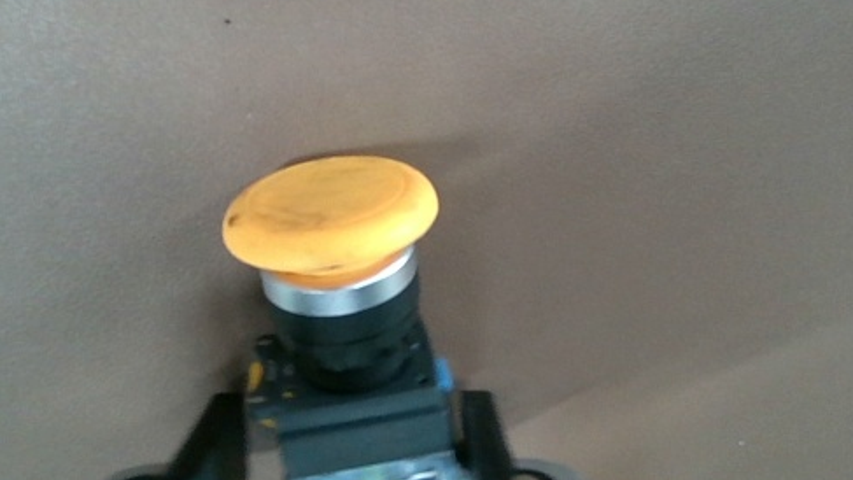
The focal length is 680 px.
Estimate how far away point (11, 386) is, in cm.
14.5
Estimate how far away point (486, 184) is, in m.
0.144
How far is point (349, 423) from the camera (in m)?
0.123
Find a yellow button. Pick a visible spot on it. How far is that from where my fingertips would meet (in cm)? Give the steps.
Where the fingertips would meet: pixel (353, 427), depth ~ 16.4 cm
Yellow button: pixel (326, 223), depth ~ 11.0 cm
Forward = object depth - fingertip depth = 11.0 - 16.4 = -5.4 cm
Right of the fingertips ~ -0.1 cm
Down from the fingertips ~ -5.4 cm
Distance = sqrt(forward**2 + right**2 + down**2) = sqrt((-5.4)**2 + (-0.1)**2 + (-5.4)**2) = 7.6 cm
